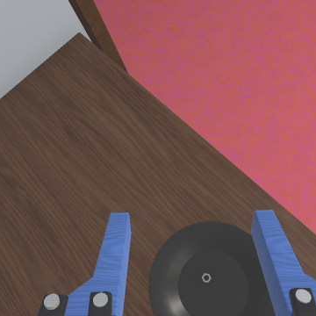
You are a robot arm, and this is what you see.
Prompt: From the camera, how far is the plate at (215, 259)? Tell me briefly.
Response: About 41 centimeters.

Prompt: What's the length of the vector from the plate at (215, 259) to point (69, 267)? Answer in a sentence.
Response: The distance is about 19 centimeters.

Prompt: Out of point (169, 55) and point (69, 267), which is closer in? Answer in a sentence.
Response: Point (69, 267) is nearer the lens.

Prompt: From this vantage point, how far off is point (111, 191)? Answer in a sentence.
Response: It's about 47 centimeters away.

